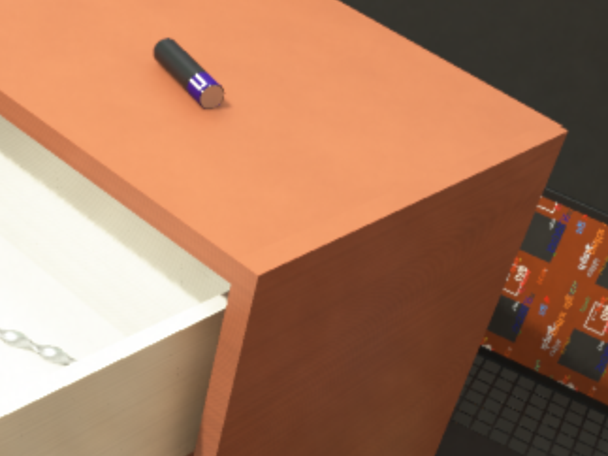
Q: what is distance of the battery near (189, 74) to the camera
Use a full sentence.
A: The z-distance from the camera to the battery near (189, 74) is 51.8 cm.
Q: How far is the spot at pixel (258, 398) from the battery near (189, 74)? Use a full sentence.
A: The spot at pixel (258, 398) and the battery near (189, 74) are 16.6 cm apart.
Q: If I'm looking through this camera, how far away is the spot at pixel (153, 396)? Use a full sentence.
A: The spot at pixel (153, 396) has a depth from the camera of 43.6 cm.
Q: what depth is the spot at pixel (396, 206) at
Use a full sentence.
A: Relative to the camera, the spot at pixel (396, 206) sits at a depth of 47.9 cm.
Q: Between the spot at pixel (157, 304) and the spot at pixel (76, 443), which is further from where the shot was taken? Use a full sentence.
A: Of the spot at pixel (76, 443) and the spot at pixel (157, 304), the one farther from the camera is the spot at pixel (157, 304).
